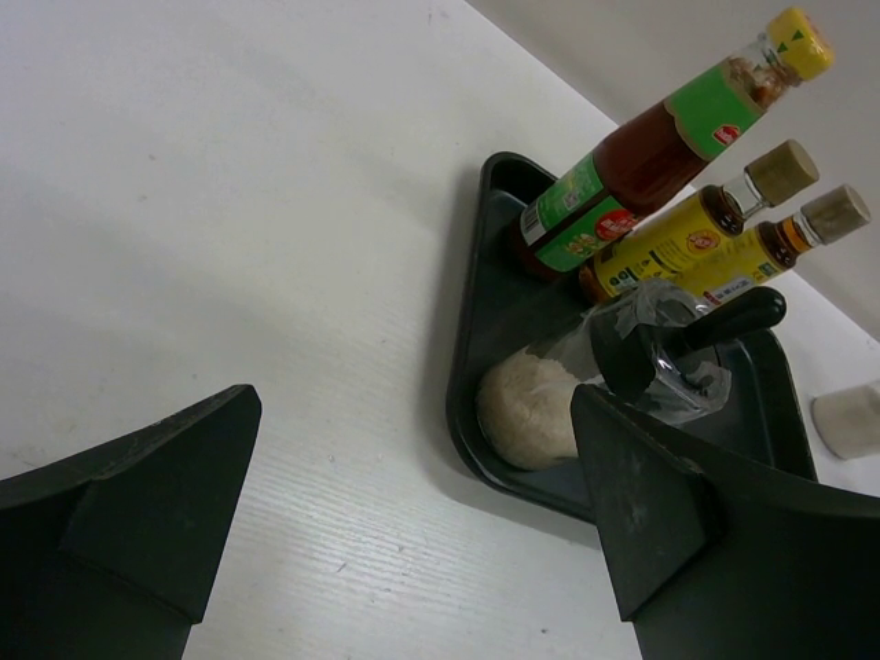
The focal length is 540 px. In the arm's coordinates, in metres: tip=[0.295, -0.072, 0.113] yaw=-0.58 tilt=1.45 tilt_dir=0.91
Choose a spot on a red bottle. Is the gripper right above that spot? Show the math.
Red bottle: pixel (619, 165)
Spot straight below the gripper: (284, 483)
Error right in the image ≈ 0.128 m
Error up in the image ≈ 0.171 m
Image right, in the arm's axes = (cos(yaw), sin(yaw)) = (cos(-0.58), sin(-0.58)) = (0.836, -0.548)
Image up, in the arm's axes = (-sin(yaw), cos(yaw)) = (0.548, 0.836)
Move = error right · image right + error up · image up = 0.128 · (0.836, -0.548) + 0.171 · (0.548, 0.836) = (0.201, 0.073) m
New position = tip + move = (0.295, -0.072) + (0.201, 0.073) = (0.496, 0.001) m
Length of the move = √(0.201² + 0.073²) = 0.214 m
Lined up (within 0.02 m)? 0.214 ≥ 0.02, so no
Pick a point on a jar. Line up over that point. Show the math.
Jar: pixel (536, 406)
Spot straight below the gripper: (284, 483)
Error right in the image ≈ 0.107 m
Error up in the image ≈ 0.045 m
Image right, in the arm's axes = (cos(yaw), sin(yaw)) = (cos(-0.58), sin(-0.58)) = (0.836, -0.548)
Image up, in the arm's axes = (-sin(yaw), cos(yaw)) = (0.548, 0.836)
Move = error right · image right + error up · image up = 0.107 · (0.836, -0.548) + 0.045 · (0.548, 0.836) = (0.114, -0.021) m
New position = tip + move = (0.295, -0.072) + (0.114, -0.021) = (0.409, -0.093) m
Length of the move = √(0.114² + (-0.021)²) = 0.116 m
Lined up before the move (within 0.02 m)? 0.116 ≥ 0.02, so no
